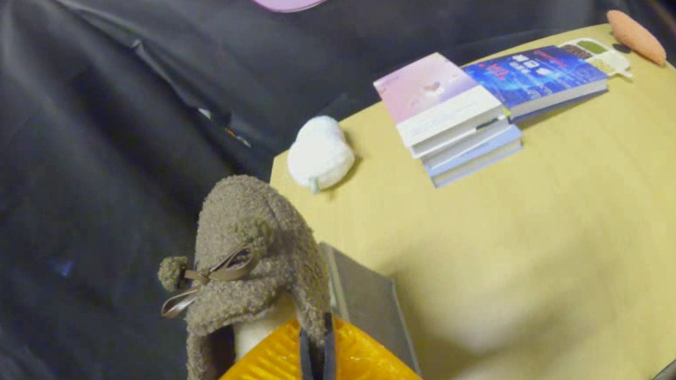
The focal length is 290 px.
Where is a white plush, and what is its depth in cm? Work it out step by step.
Position in the image: (323, 157)
Edges: (288, 169), (345, 140)
Apparent size = sqrt((345 - 288)**2 + (169 - 140)**2) = 64 px
Physical size ~ 12.0 cm
Distance = focal length * physical size / apparent size = 290 * 12.0 / 64 = 54.4 cm
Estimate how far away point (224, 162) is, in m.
0.79
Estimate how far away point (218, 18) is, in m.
0.55
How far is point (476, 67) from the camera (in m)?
0.41
